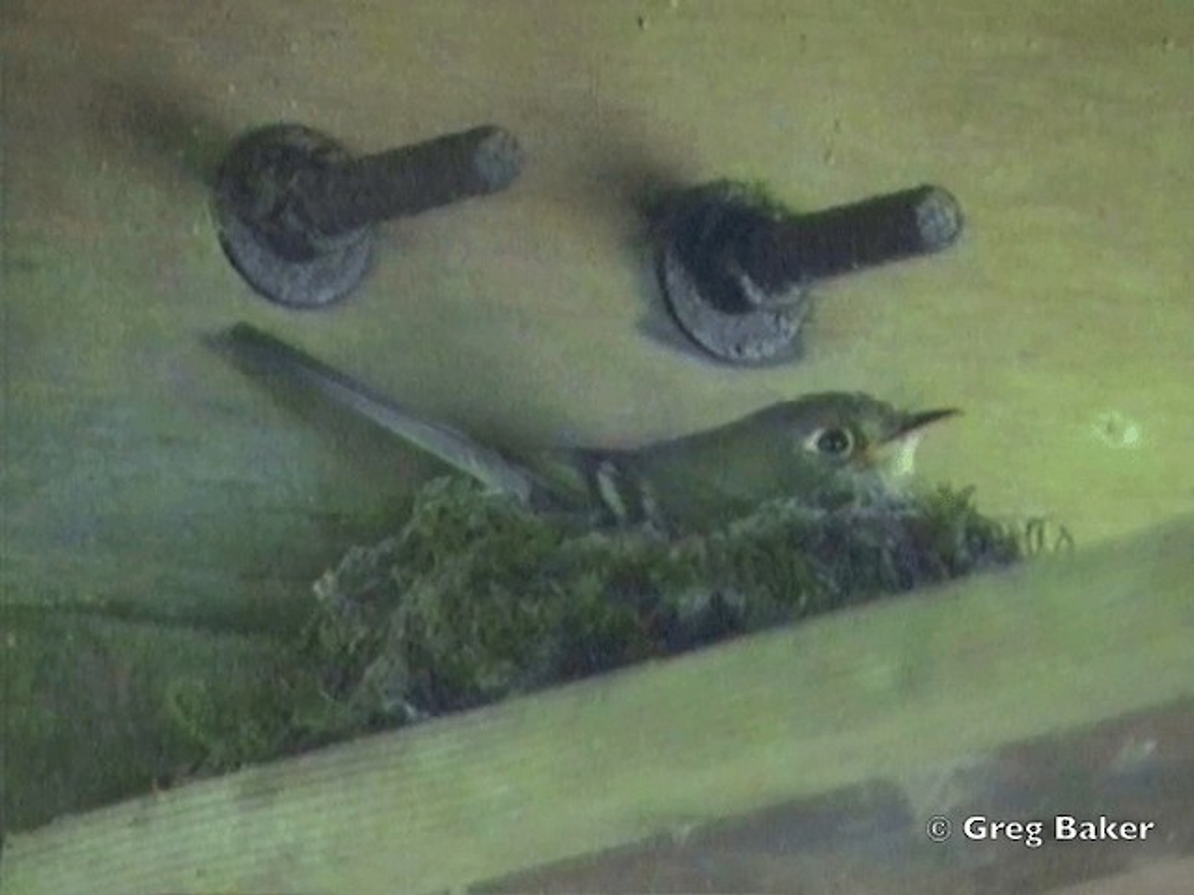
Width across the metal bolt at (338, 200), please. Give it in centimetres. Tell me briefly.
Somewhere near 2.6 cm.
What's the physical length of the moss nest at (609, 590), in centimetres? Tell me briefly.
12.7 cm end to end.
Tell me the distance from the viewpoint to the moss nest at (609, 590). Give it in centimetres. Tell me briefly.
Around 67.5 cm.
